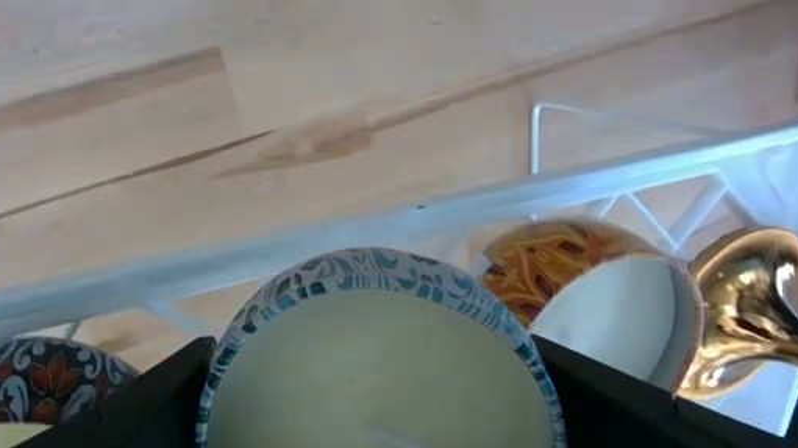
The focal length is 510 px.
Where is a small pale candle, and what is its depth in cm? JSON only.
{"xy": [380, 426], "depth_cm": 8.4}
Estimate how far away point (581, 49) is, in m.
0.292
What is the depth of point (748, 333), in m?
0.170
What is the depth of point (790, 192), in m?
0.168
